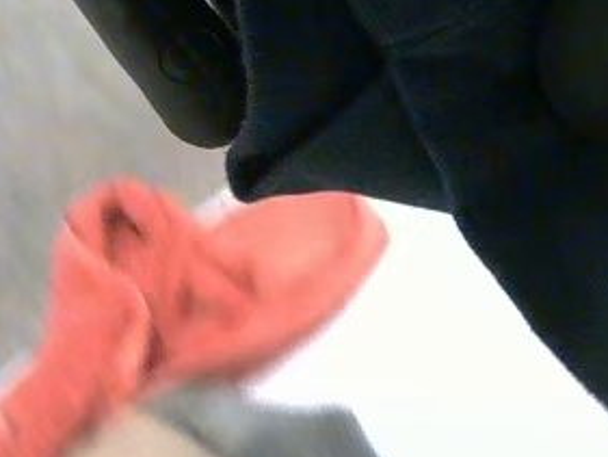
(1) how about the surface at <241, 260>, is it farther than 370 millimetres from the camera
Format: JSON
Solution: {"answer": true}
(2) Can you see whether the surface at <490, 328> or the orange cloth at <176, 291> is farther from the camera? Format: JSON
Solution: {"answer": "orange cloth at <176, 291>"}
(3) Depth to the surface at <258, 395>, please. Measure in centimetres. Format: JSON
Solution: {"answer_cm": 50.3}
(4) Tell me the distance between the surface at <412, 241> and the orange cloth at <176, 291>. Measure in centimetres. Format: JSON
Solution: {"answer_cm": 16.0}
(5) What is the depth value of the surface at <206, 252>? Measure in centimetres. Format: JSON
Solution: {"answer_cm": 58.9}
